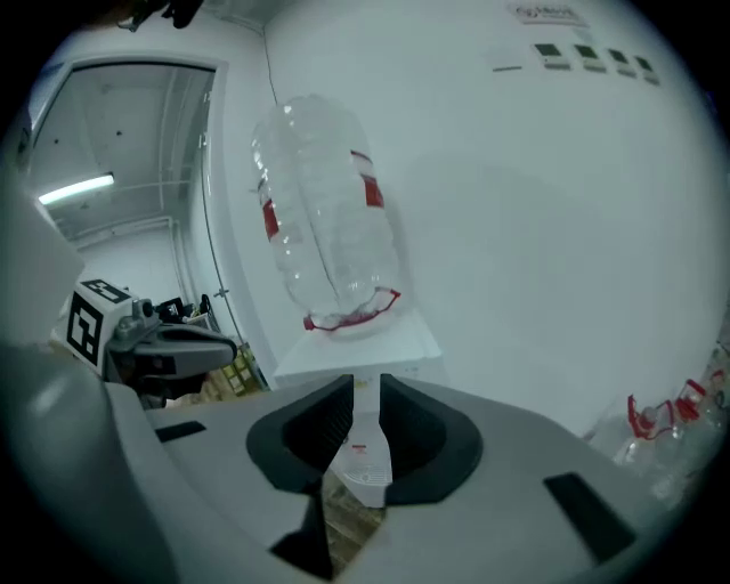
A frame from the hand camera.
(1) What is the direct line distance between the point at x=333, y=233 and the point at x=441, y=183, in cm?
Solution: 32.1 cm.
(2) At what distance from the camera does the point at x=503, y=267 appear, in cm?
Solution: 35.4 cm.
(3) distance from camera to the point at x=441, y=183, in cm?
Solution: 36.9 cm.
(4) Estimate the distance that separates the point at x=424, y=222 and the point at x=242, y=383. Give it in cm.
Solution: 205.4 cm.
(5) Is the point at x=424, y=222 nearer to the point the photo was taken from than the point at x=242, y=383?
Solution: Yes.
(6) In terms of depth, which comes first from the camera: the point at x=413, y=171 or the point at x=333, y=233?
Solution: The point at x=333, y=233.
